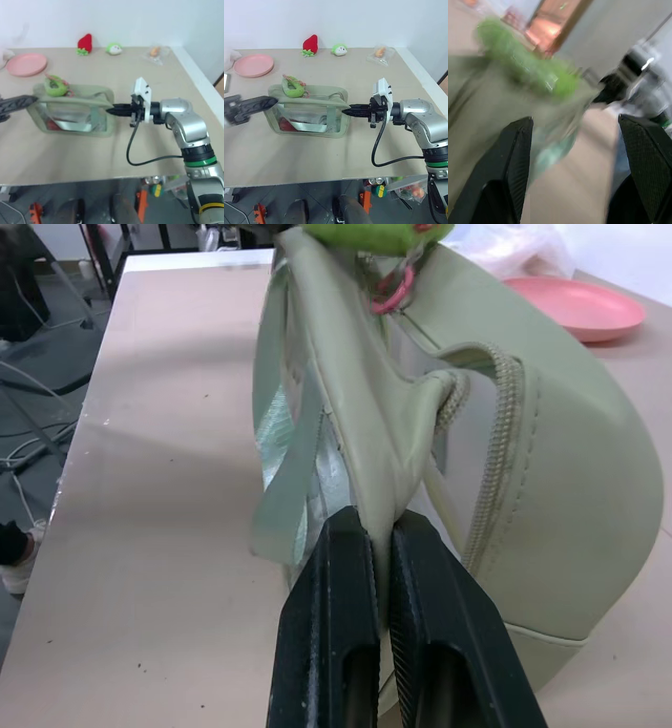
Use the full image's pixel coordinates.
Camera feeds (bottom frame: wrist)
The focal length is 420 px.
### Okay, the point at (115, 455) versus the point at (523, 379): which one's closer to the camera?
The point at (523, 379)

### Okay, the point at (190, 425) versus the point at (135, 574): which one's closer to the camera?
The point at (135, 574)

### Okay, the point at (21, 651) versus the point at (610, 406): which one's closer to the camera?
The point at (610, 406)

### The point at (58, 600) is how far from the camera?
8.9 in

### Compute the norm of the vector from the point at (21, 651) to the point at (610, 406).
10.4 in

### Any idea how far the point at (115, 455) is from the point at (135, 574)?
4.8 in

